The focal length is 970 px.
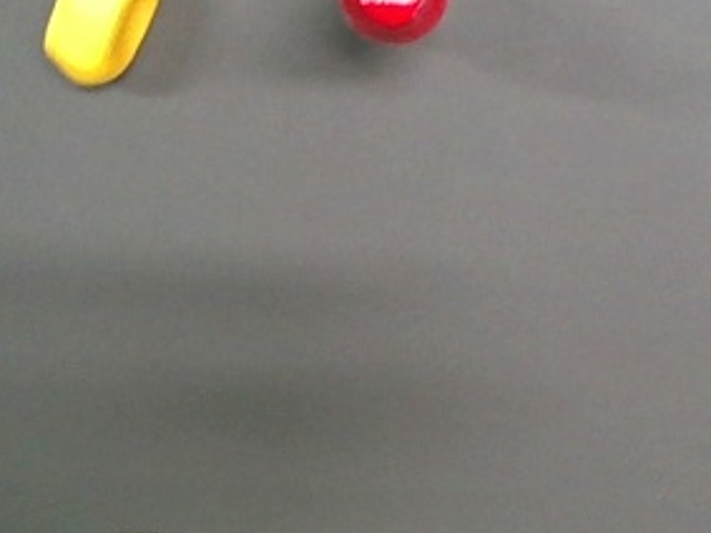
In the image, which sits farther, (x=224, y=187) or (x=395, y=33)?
(x=224, y=187)

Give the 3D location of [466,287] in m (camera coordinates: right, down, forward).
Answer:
(0.069, 0.013, 0.601)

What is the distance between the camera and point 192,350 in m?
0.619

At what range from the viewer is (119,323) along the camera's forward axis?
2.018 ft

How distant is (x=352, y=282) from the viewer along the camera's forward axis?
60.2 centimetres

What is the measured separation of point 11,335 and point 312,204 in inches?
7.82

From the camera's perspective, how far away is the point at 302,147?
0.579 meters

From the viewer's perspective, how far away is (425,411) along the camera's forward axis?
2.056 ft

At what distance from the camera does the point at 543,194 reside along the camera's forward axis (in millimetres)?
582

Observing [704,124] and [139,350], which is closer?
[704,124]

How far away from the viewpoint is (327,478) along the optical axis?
64.2 cm

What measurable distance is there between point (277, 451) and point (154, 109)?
227 mm

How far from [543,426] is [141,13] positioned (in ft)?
1.149

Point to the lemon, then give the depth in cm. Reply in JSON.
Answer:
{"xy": [104, 8], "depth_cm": 51.7}

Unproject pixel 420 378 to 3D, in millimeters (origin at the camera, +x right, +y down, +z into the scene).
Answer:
(42, 71, 620)

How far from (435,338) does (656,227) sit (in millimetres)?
155

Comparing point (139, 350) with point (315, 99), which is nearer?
point (315, 99)

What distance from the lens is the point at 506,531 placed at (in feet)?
2.136
